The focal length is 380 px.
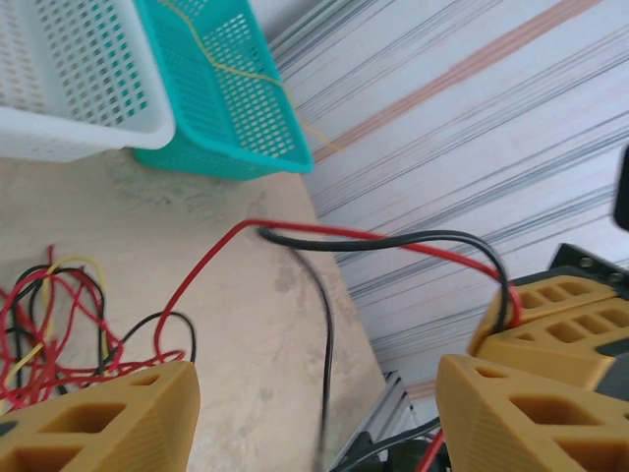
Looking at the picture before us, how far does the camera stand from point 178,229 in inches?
17.29

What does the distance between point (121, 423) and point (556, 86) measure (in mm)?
765

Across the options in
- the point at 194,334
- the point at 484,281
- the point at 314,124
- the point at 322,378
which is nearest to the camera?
the point at 194,334

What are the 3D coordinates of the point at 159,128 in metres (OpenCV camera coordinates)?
(-0.128, -0.090, 0.325)

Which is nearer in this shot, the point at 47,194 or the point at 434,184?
the point at 47,194

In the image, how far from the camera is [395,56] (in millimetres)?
742

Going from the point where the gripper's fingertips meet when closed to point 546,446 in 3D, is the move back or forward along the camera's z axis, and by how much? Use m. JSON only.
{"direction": "back", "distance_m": 0.038}

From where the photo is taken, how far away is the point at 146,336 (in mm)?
352

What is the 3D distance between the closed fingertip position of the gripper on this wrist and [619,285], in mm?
160

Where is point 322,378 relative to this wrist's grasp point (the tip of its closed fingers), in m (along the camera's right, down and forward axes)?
(0.017, 0.175, 0.462)

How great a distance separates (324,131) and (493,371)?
2.558ft

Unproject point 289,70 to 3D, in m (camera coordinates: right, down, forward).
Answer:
(-0.047, -0.363, 0.849)

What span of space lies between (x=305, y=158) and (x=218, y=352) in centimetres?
29.7

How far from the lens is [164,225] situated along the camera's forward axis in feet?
1.392

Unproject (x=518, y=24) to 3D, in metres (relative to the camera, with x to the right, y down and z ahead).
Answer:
(0.354, -0.356, 0.645)

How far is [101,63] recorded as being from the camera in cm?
35.4

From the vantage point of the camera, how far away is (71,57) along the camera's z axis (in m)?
0.363

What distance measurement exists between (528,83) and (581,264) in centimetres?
57.8

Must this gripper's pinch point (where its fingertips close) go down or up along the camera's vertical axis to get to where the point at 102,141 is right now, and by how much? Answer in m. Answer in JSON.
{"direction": "up", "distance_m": 0.100}

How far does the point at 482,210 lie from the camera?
27.14 inches

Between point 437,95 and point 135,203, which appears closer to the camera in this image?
point 135,203

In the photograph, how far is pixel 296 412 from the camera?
47.8cm

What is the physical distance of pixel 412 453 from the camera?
0.429 meters

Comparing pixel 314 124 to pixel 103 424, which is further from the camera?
pixel 314 124

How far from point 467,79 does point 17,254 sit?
70.9 centimetres

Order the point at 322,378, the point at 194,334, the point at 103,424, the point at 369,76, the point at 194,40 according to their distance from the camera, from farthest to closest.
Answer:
the point at 369,76 → the point at 194,40 → the point at 322,378 → the point at 194,334 → the point at 103,424

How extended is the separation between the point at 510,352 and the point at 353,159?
0.686 m
